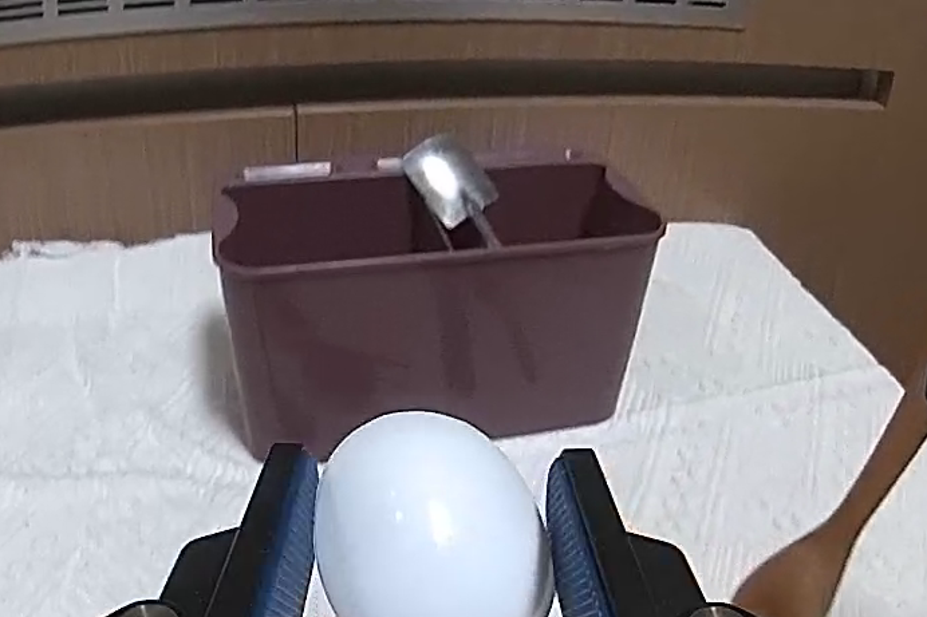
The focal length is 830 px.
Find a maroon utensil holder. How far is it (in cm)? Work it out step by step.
Pixel: (354, 313)
Endpoints: (228, 323), (650, 271)
Span in pixels = √((650 - 228)² + (323 - 271)²) = 425 px
Real span ≈ 17.6 cm
Distance = focal length · real span / span in pixels = 830 · 17.6 / 425 = 34.4 cm
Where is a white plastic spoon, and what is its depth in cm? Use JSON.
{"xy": [428, 530], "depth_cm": 10.6}
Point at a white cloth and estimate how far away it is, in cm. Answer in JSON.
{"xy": [19, 446], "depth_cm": 34.6}
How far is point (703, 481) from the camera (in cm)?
35.7
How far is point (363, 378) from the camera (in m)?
0.34
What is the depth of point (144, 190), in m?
0.48
